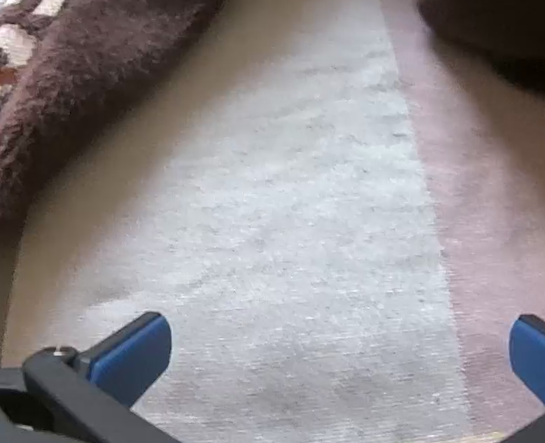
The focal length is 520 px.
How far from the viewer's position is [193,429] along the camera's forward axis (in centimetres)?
17.1

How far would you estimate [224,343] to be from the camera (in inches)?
7.37

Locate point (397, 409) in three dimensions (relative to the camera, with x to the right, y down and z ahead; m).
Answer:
(0.041, 0.065, 0.169)

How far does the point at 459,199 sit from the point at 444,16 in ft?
0.318

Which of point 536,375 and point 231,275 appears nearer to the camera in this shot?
point 536,375

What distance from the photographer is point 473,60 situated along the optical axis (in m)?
0.247

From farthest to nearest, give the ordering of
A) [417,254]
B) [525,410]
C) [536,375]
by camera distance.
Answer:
[417,254] → [525,410] → [536,375]

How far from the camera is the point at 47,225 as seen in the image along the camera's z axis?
8.53 inches

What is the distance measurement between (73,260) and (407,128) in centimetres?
15.6

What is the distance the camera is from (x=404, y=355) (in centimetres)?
17.8

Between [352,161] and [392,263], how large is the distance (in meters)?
0.050

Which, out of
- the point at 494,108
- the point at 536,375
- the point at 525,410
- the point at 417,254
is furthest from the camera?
the point at 494,108

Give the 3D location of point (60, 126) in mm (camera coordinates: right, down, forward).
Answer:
(-99, -42, 225)

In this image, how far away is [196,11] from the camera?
261 mm

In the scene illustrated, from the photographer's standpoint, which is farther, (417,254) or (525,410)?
(417,254)

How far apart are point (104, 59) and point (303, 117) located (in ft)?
0.331

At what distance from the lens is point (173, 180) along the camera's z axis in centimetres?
22.4

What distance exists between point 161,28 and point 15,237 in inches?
4.92

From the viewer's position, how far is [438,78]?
0.242 meters

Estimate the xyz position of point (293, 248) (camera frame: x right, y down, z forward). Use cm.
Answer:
(0.8, 1.1, 20.4)

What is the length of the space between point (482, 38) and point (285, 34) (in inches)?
4.02

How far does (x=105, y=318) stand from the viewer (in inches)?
7.67
